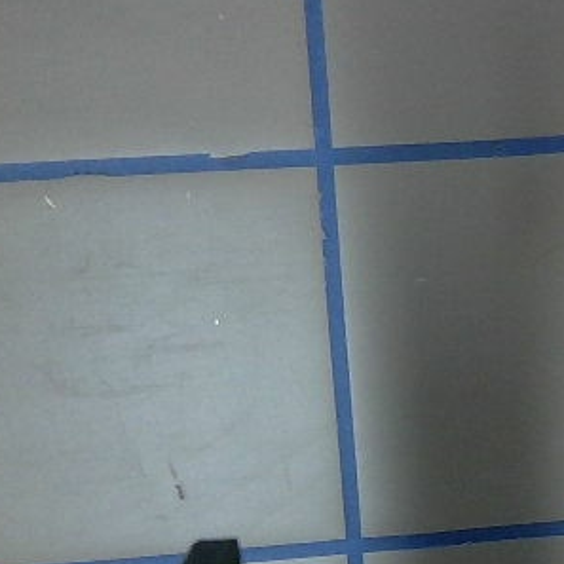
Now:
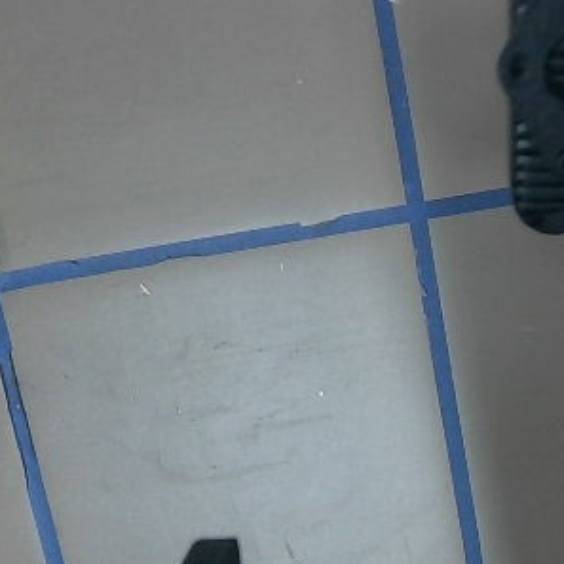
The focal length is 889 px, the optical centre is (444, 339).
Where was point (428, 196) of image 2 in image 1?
[335, 143]
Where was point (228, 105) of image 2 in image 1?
[150, 31]
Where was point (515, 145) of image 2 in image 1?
moved
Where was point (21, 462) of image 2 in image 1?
out of view
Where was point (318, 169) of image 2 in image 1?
[232, 104]
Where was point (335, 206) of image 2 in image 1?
[246, 141]
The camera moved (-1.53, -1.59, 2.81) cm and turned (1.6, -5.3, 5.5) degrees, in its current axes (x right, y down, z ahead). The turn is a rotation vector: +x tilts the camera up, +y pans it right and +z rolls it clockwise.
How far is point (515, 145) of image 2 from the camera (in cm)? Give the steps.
In image 1: it moved, so can't triangulate
Depth by eye ≈ 21.7 cm
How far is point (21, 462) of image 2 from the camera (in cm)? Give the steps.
In image 1: out of view, so can't triangulate
Depth by eye ≈ 50.2 cm
